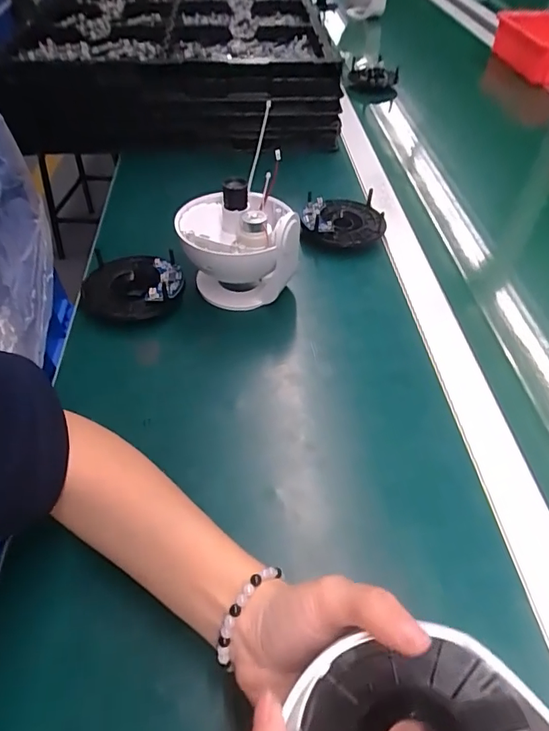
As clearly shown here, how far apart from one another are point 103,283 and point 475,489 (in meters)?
0.397

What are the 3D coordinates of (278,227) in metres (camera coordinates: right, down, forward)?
(0.003, -0.125, 0.436)

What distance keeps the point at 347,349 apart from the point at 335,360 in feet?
0.059

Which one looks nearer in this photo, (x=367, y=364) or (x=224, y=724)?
(x=224, y=724)

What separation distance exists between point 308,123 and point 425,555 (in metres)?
0.625

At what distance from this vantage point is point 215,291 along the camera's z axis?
1.681 ft

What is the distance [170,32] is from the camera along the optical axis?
0.767 metres

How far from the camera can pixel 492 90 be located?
1.078 m

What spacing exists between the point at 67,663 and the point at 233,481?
0.153 m

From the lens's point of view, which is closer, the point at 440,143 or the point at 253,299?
the point at 253,299

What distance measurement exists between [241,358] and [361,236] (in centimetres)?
22.2

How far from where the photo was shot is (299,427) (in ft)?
1.322

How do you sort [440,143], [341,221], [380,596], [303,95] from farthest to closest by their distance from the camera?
1. [440,143]
2. [303,95]
3. [341,221]
4. [380,596]

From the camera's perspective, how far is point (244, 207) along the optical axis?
0.455m

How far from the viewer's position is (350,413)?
412 millimetres

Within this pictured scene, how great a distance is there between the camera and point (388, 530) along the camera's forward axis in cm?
34.5

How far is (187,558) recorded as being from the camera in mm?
261

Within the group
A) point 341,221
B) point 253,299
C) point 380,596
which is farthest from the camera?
point 341,221

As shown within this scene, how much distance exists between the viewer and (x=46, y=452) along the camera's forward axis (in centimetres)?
27.7

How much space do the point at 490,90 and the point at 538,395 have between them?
948 millimetres

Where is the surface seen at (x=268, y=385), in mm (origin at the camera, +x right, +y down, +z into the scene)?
(-5, 18, 435)

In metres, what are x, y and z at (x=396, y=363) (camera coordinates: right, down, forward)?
(0.114, -0.002, 0.451)

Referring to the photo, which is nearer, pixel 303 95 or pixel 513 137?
pixel 303 95
